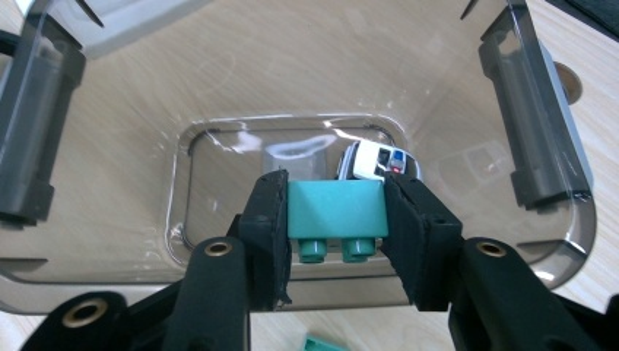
> I'd like the distance from the camera to the small white toy car at [375, 160]. Give it in inches. Digits only.
8.5
> For the log: distance between the teal brick at [336, 211] and the small white toy car at [375, 160] in inches? Digits only.
5.1
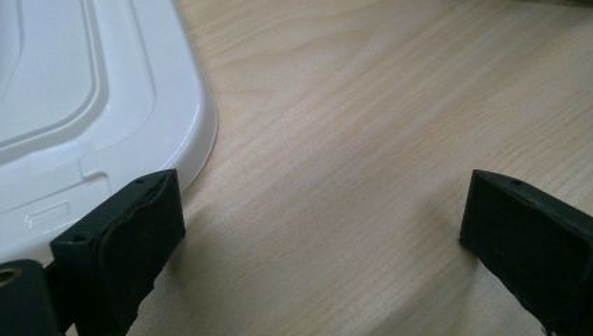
> I'd like the distance from the camera to the white lid at [76, 119]. Give it in inches. Digits only.
4.2
> For the log: distance between the point at [153, 88] and the white lid at [76, 119] in inches? Digits only.
1.1
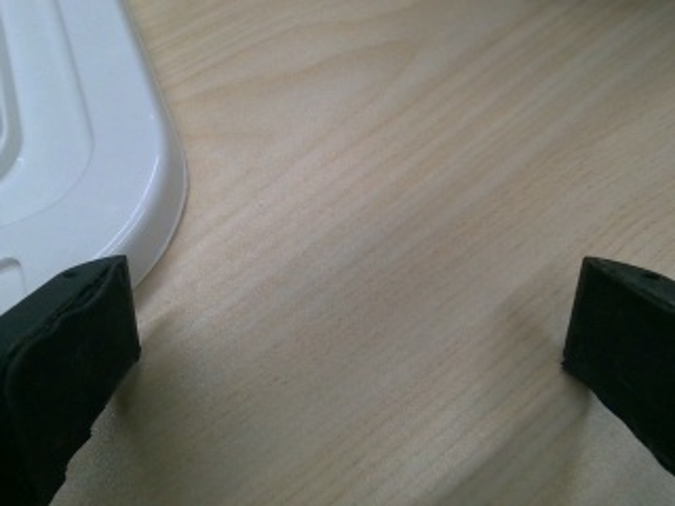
> I'd like the distance from the camera to the point at [167, 251]. Give it in inches. Digits only.
4.2
> For the log: distance between the point at [355, 279] and the point at [340, 469] in inches? Digits only.
1.6
